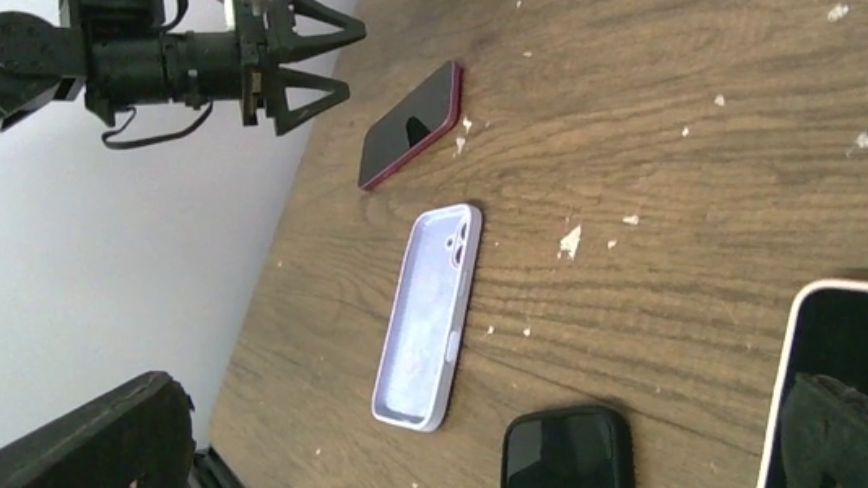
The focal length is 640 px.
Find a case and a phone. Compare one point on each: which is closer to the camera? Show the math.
Case: at (426, 321), depth ≈ 44.3 cm
Phone: at (568, 472), depth ≈ 29.7 cm
Compare the depths: 29.7 < 44.3
Closer: phone
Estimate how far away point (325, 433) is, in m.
0.505
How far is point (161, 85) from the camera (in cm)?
48.5
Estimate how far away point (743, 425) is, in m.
0.252
